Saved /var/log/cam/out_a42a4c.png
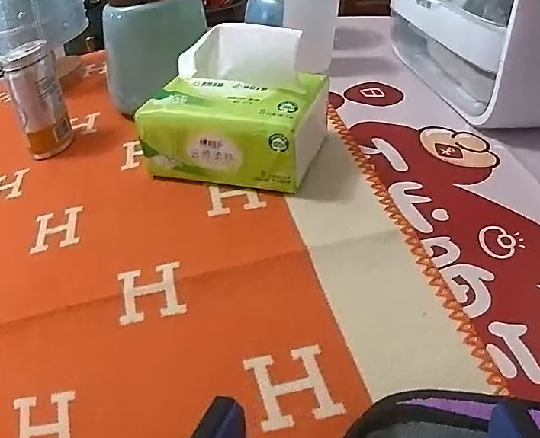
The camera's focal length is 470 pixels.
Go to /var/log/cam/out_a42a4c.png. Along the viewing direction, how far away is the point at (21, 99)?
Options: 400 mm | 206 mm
400 mm

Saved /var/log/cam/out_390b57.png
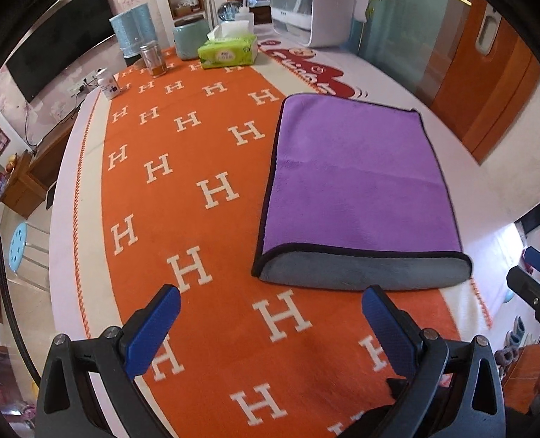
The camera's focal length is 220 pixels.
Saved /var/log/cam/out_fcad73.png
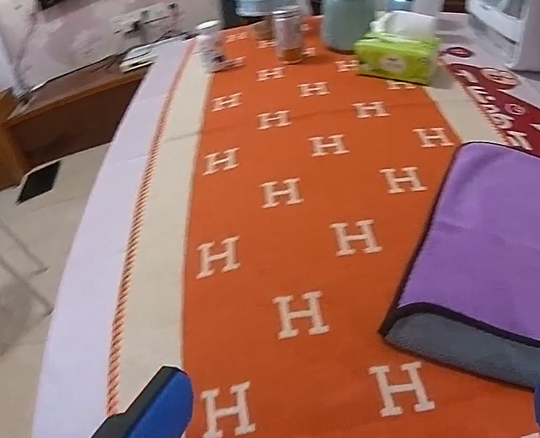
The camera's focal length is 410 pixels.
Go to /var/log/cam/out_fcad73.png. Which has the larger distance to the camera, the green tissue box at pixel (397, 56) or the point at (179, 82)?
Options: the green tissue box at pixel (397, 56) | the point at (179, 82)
the point at (179, 82)

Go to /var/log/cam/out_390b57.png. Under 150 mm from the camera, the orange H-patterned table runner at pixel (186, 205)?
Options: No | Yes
No

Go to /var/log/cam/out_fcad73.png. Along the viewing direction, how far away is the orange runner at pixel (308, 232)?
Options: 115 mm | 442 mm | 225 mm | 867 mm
442 mm

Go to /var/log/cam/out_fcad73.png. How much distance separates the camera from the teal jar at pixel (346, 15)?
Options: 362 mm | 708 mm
708 mm

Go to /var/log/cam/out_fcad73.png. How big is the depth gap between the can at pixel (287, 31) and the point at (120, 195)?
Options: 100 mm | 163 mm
163 mm

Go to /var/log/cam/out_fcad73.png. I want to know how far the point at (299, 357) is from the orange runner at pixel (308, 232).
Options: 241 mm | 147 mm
147 mm

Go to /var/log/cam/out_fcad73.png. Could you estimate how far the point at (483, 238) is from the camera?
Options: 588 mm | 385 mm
385 mm

